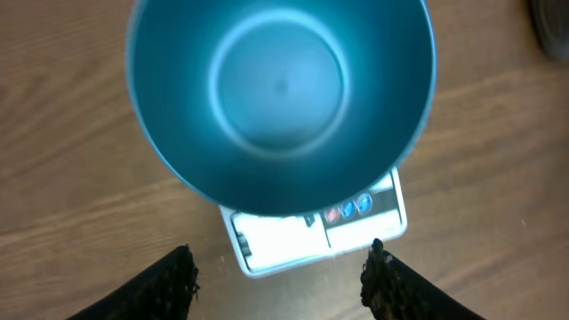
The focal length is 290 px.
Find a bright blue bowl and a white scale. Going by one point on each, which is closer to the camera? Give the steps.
Bright blue bowl: at (283, 89), depth ≈ 22.6 cm
White scale: at (279, 244), depth ≈ 25.0 cm
Depths: 22.6 < 25.0
Closer to the camera: bright blue bowl
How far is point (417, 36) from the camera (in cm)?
16.3
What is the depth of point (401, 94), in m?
0.180
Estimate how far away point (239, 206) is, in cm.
16.3
